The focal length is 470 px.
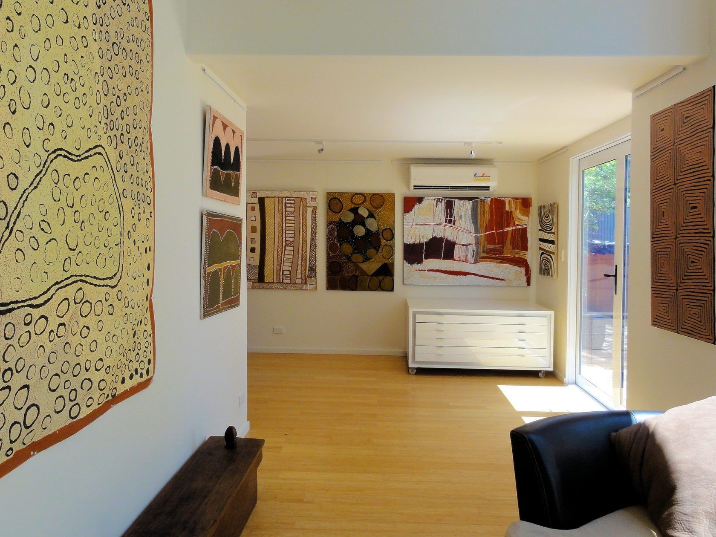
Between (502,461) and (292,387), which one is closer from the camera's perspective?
(502,461)

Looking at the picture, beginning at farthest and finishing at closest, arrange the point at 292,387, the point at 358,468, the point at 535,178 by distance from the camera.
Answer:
the point at 535,178
the point at 292,387
the point at 358,468

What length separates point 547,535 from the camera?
1385mm

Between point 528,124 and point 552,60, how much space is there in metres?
1.37

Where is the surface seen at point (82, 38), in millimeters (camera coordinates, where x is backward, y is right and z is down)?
(-1407, -822, -688)

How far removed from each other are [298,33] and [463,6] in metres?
0.82

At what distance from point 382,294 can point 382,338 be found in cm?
52

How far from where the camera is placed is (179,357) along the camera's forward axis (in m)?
2.19

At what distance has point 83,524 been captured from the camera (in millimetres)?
1464

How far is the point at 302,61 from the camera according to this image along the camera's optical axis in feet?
7.82

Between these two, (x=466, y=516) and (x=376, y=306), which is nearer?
(x=466, y=516)

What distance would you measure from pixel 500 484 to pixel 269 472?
4.30ft

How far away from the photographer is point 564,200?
179 inches

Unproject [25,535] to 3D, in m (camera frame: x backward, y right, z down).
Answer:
(-1.22, -0.86, 0.69)

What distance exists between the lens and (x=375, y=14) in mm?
2303

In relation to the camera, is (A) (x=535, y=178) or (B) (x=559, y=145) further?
(A) (x=535, y=178)

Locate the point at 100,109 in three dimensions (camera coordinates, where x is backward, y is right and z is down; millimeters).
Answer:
(-1503, -821, -508)

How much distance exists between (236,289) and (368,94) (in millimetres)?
1484

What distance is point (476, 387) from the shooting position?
4.41m

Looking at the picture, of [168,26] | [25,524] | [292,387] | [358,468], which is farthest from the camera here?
[292,387]

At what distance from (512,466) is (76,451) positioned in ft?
7.75

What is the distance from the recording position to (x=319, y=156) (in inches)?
206

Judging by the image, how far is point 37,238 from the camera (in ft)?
3.99
